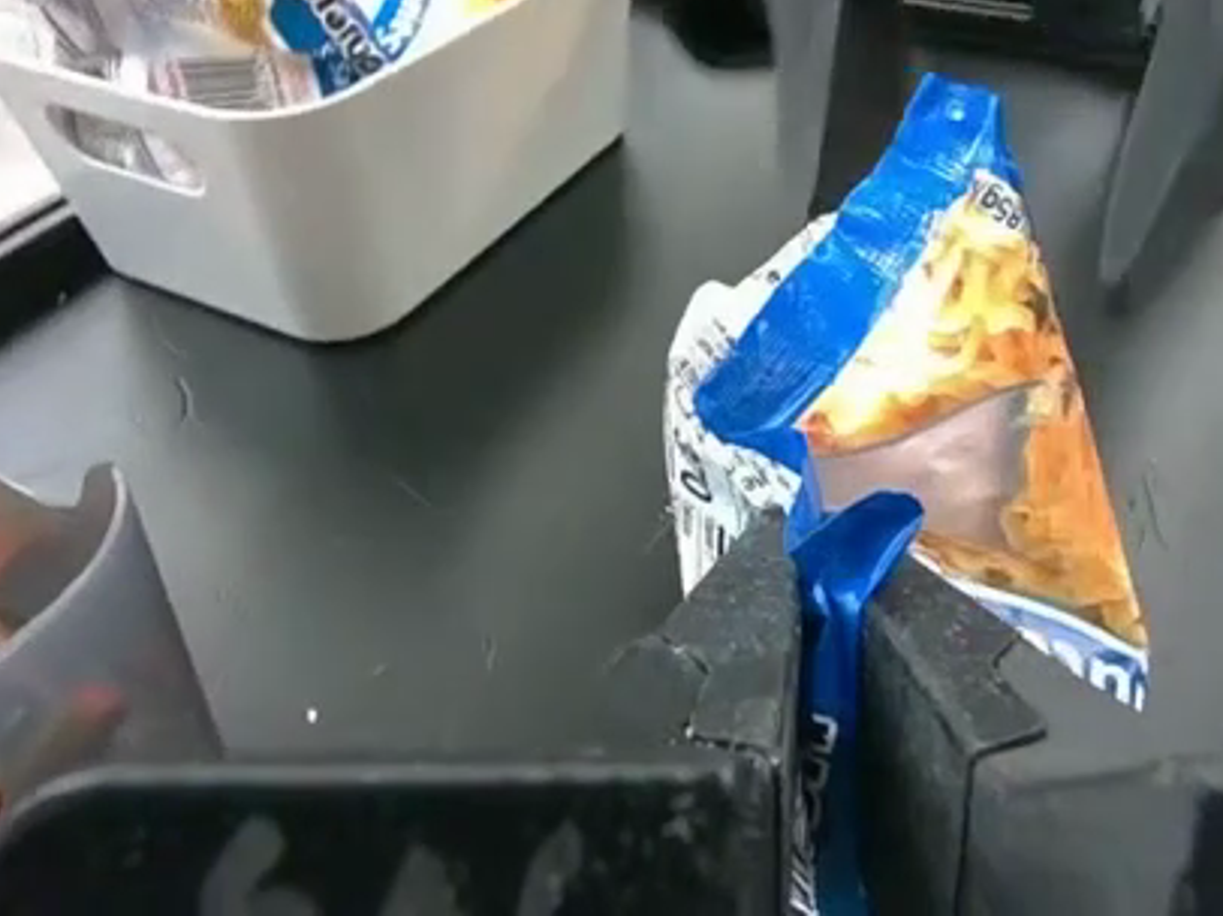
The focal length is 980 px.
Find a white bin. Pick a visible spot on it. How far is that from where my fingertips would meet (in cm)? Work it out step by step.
Where the fingertips would meet: pixel (810, 555), depth ≈ 11.0 cm
White bin: pixel (365, 188), depth ≈ 27.7 cm
Forward = object depth - fingertip depth = 27.7 - 11.0 = 16.7 cm
Right of the fingertips ≈ -11.1 cm
Down from the fingertips ≈ -7.5 cm
Straight-line distance = sqrt(forward^2 + right^2 + down^2) = sqrt(16.7^2 + (-11.1)^2 + (-7.5)^2) = 21.4 cm
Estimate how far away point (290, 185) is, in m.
0.260
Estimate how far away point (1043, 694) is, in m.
0.065
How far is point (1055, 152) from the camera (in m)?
0.395
